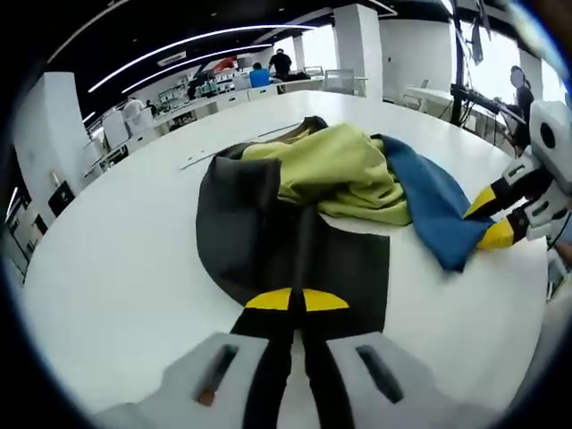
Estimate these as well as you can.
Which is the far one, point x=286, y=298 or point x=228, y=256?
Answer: Point x=228, y=256
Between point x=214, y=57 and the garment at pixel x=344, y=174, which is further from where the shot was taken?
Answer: Point x=214, y=57
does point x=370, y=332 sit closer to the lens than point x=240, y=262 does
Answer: Yes
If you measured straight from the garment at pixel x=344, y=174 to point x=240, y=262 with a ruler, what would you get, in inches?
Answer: Approx. 4.3 in
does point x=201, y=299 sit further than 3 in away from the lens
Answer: Yes
